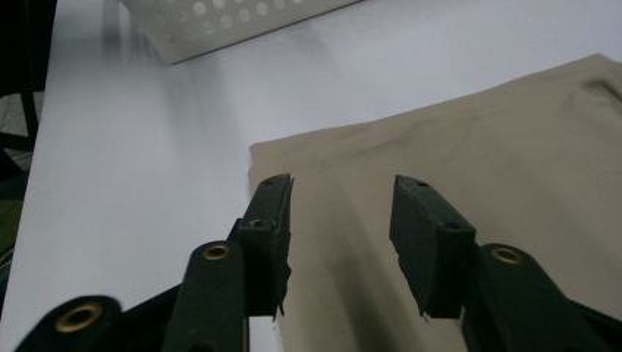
> What's the distance to the spot at (399, 56) from the camera position? Use centimetres. A rough figure will do. Reply in plain English.
Approximately 23 cm.
> does the spot at (165, 47) sit further than 50 cm away from the lens
Yes or no?
No.
> From the camera, how far is the spot at (184, 113)? Use centimetres. A rough figure will do. Reply in plain English.
Close to 23 cm.
> Distance from camera to the spot at (107, 57): does it exceed 20 cm? Yes or no?
Yes.
> More than 30 cm between the camera and the spot at (575, 232)? Yes or no?
No.
> I'd like the distance from the camera to the spot at (264, 135). Use centimetres. A rough figure will do. Reply in plain English.
Approximately 21 cm.
> Checking: how far is the spot at (319, 292) from my camera right now? Use centimetres. A rough figure will do. Reply in plain English.
Its depth is about 14 cm.
